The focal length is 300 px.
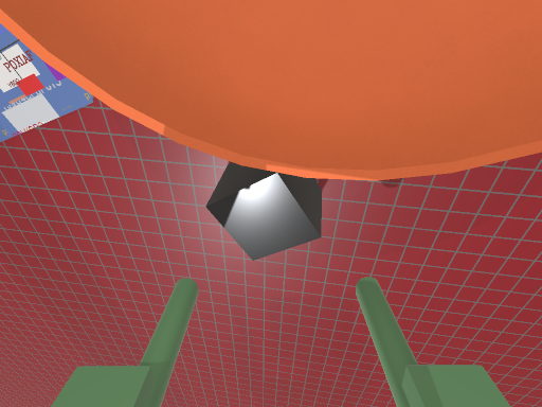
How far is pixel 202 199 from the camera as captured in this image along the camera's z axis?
0.525 feet

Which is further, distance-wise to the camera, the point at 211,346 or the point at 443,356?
the point at 211,346

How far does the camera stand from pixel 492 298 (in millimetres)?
172

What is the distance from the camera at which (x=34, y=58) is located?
4.99 inches

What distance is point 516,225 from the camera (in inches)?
5.57

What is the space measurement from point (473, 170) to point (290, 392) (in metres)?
0.257

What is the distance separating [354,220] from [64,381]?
40.3 cm

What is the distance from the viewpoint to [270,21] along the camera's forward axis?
0.093m

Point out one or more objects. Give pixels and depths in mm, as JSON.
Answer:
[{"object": "cube", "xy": [267, 209], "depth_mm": 115}]

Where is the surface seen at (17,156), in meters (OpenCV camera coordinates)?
(-0.135, -0.025, 0.161)

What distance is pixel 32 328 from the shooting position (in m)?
0.283

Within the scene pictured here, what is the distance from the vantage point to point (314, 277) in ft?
0.602

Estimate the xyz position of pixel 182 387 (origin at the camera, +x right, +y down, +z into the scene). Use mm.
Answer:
(-92, 191, 315)

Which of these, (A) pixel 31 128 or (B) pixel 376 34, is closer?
(B) pixel 376 34

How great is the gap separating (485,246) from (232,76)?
14.6 centimetres

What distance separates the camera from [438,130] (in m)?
0.078

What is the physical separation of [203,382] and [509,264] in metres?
0.278

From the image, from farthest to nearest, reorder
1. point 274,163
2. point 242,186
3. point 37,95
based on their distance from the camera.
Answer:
point 37,95 → point 242,186 → point 274,163
